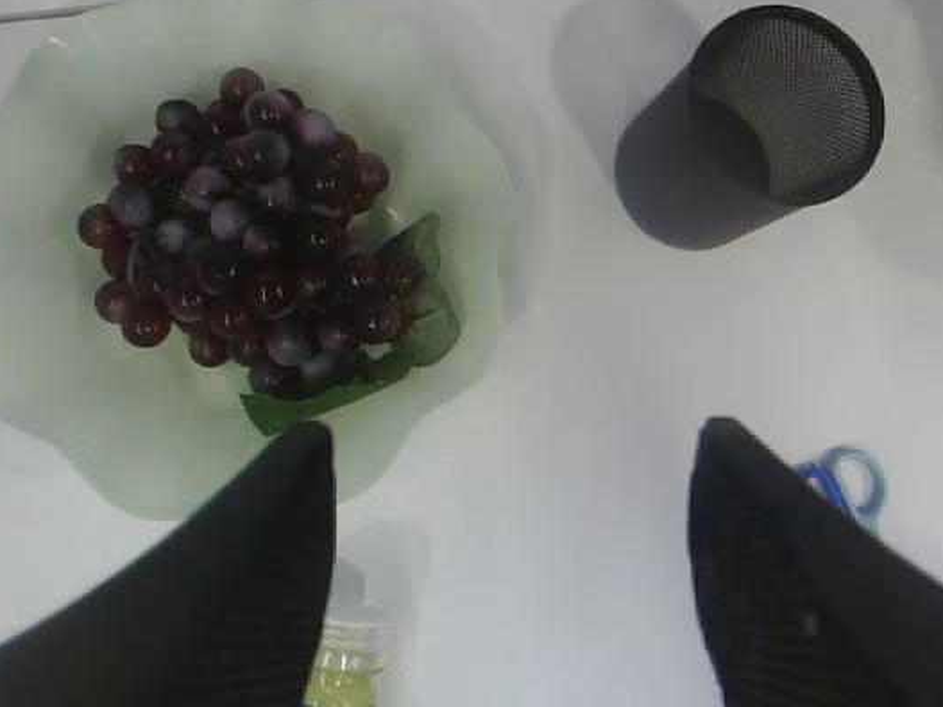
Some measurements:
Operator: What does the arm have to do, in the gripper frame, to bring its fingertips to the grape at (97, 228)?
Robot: left 16.5cm, then down 4.8cm, then forward 23.4cm
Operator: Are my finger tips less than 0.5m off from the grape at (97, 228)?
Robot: yes
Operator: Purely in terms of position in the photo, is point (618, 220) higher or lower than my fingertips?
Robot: higher
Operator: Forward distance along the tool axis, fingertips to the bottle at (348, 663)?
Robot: 15.7cm
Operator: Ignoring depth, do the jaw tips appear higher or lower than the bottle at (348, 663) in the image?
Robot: higher
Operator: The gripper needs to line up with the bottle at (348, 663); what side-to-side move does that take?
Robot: left 6.1cm
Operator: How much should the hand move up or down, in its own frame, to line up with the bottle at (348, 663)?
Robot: down 19.6cm
